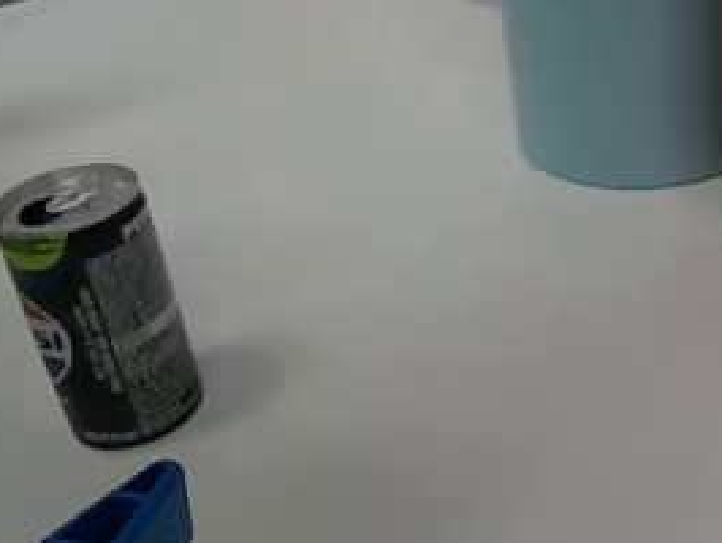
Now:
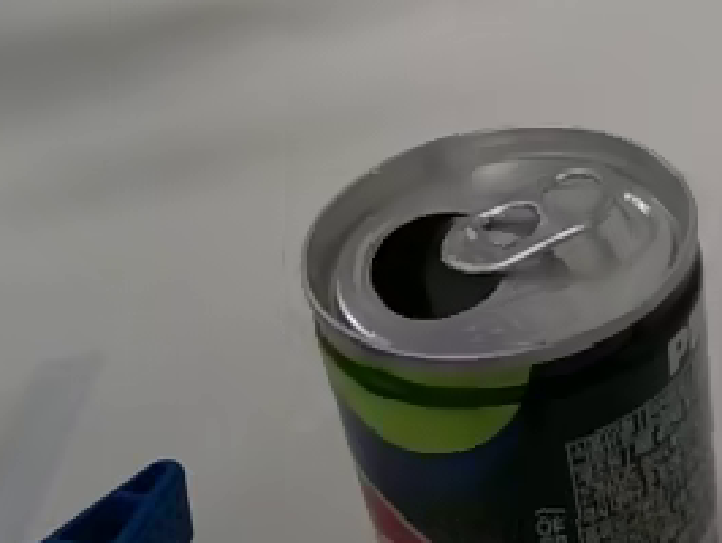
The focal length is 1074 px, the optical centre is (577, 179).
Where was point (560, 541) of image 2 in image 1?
[90, 302]
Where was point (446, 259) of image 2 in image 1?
[47, 209]
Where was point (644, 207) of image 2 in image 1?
[120, 186]
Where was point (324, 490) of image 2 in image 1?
[24, 364]
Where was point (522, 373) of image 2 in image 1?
[65, 234]
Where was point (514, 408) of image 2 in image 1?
[63, 247]
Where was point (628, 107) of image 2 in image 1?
[226, 173]
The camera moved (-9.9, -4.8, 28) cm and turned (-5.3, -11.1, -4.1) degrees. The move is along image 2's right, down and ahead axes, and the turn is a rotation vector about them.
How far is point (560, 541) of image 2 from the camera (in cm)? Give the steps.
Match in image 1: (90, 302)
Lens distortion: small
Corrected for the turn = (90, 302) rotated by (5.3, 11.1, 4.1) degrees = (321, 172)
Disparity in y = 172 - 541 = -369 px
Pixels from centre = 172 - 179 = -7 px
Depth = (focal length * move down - pixels from centre * move ahead) / disparity = (1074 * (-4.8) - (-7) * 28) / (-369) = (-5155.2 - (-196)) / (-369) = -4959.2 / (-369) = 13.4 cm
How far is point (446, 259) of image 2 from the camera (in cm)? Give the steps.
Match in image 1: (47, 209)
Lens distortion: small
Corrected for the turn = (47, 209) rotated by (5.3, 11.1, 4.1) degrees = (287, 82)
Disparity in y = 82 - 259 = -177 px
Pixels from centre = 82 - 179 = -97 px
Depth = (focal length * move down - pixels from centre * move ahead) / disparity = (1074 * (-4.8) - (-97) * 28) / (-177) = (-5155.2 - (-2716)) / (-177) = -2439.2 / (-177) = 13.8 cm
